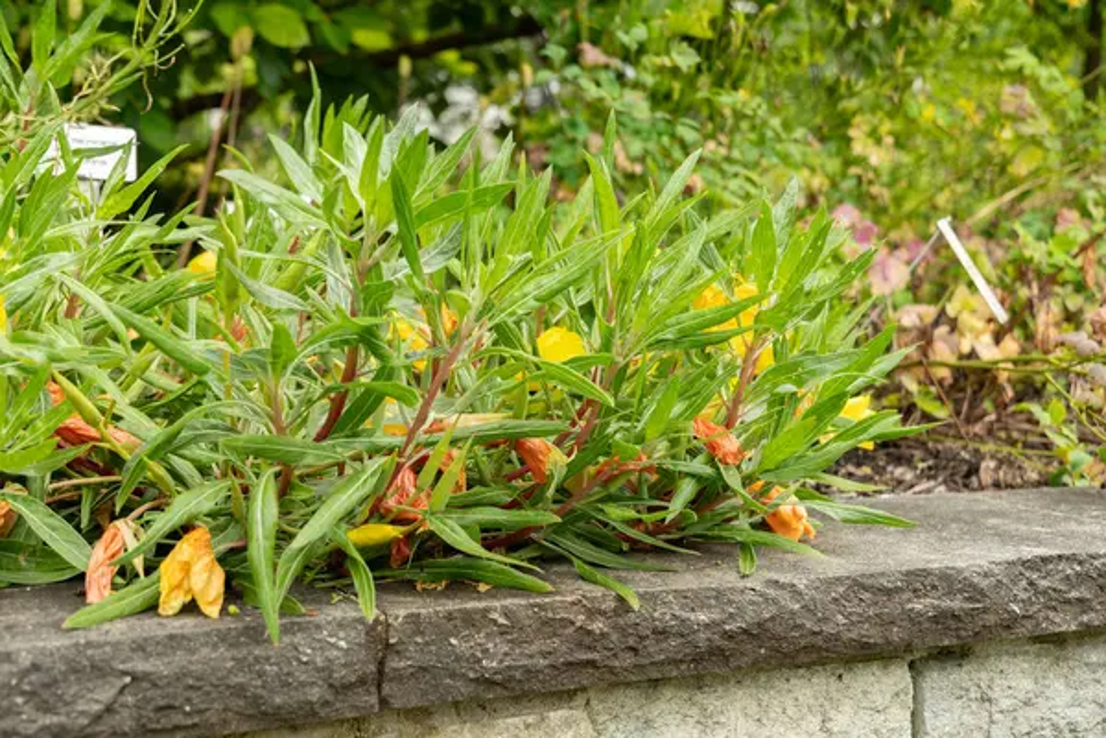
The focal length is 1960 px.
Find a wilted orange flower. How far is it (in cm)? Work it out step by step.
Pixel: (192, 576)
Opposite edges: (179, 611), (200, 526)
Size in pixels = sqrt((200 - 179)**2 + (611 - 526)**2) = 88 px
Actual size ~ 4.5 cm
Distance = focal length * actual size / size in pixels = 1960 * 4.5 / 88 = 100.2 cm
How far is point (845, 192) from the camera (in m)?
2.189
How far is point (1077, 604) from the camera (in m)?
1.239
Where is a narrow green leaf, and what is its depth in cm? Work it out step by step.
Pixel: (470, 574)
Opposite edges: (380, 572), (552, 587)
Size in pixels = sqrt((552 - 380)**2 + (587 - 572)**2) = 173 px
Actual size ~ 9.4 cm
Distance = focal length * actual size / size in pixels = 1960 * 9.4 / 173 = 106.5 cm
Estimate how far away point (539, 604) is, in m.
1.062
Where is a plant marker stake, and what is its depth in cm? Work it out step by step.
Pixel: (972, 270)
Opposite edges: (941, 220), (1005, 323)
Size in pixels = sqrt((1005 - 941)**2 + (323 - 220)**2) = 121 px
Actual size ~ 9.3 cm
Distance = focal length * actual size / size in pixels = 1960 * 9.3 / 121 = 150.6 cm
